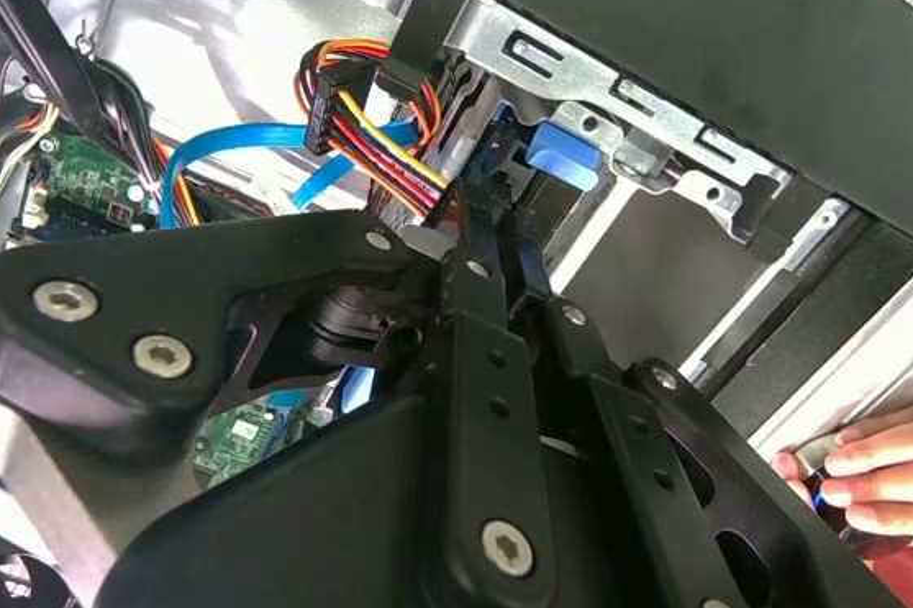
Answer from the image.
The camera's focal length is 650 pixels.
Operator: From end to end, how long is the small blue latch at [563, 154]?
A) 0.016 metres B) 0.033 metres
Robot: A
Operator: Please report the distance between the lens and the small blue latch at [563, 154].
A) 0.099 metres B) 0.146 metres
Robot: B
